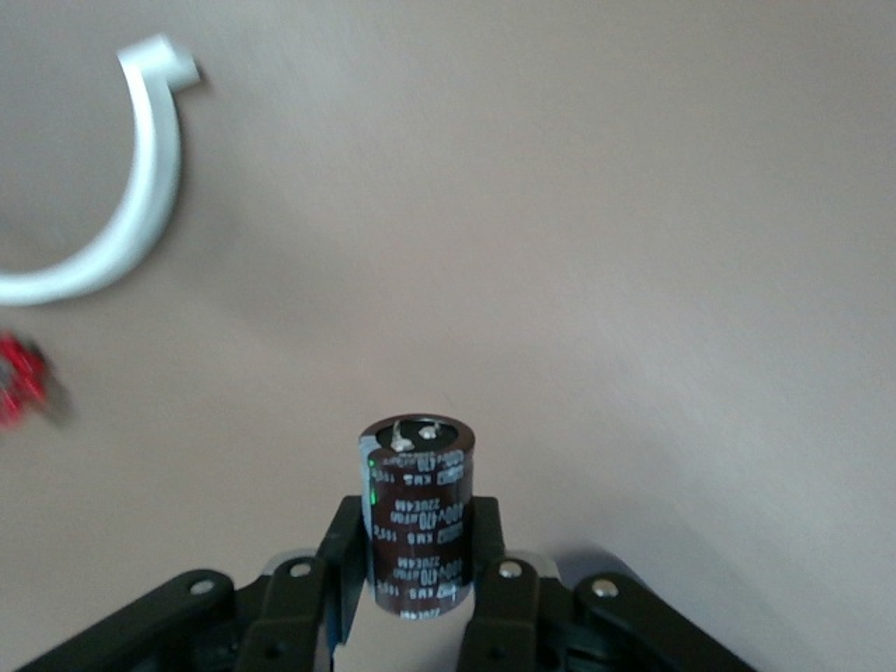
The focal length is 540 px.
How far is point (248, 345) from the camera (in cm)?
29.8
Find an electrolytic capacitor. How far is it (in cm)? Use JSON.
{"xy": [415, 510], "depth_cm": 13.5}
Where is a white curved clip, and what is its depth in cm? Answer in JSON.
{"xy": [133, 210], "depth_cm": 26.3}
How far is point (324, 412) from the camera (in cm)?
30.7
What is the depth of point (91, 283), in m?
0.284
